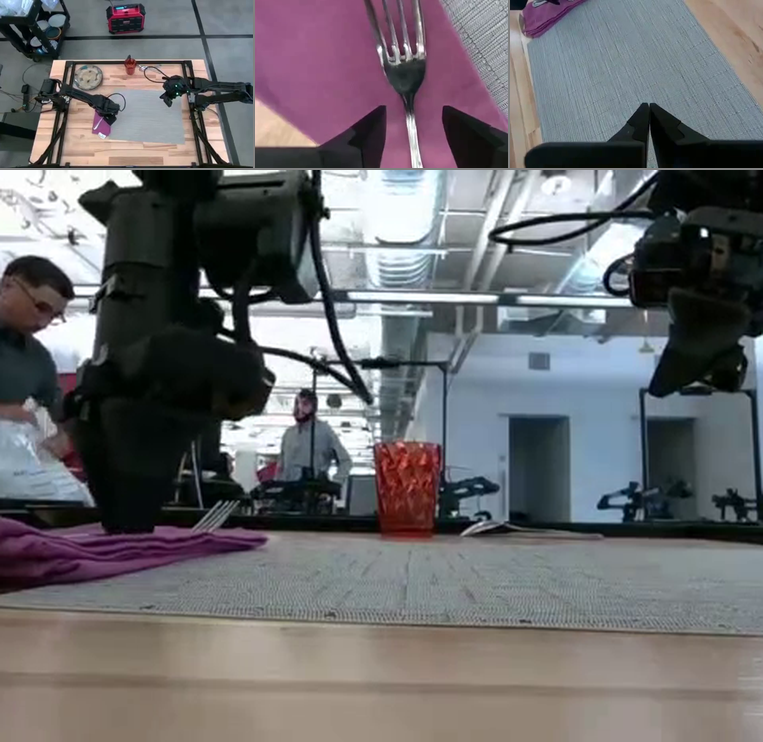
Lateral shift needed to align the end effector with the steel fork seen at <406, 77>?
Left by 7 mm.
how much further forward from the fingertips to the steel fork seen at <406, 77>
About 9 mm.
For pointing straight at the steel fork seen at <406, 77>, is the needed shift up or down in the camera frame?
Up.
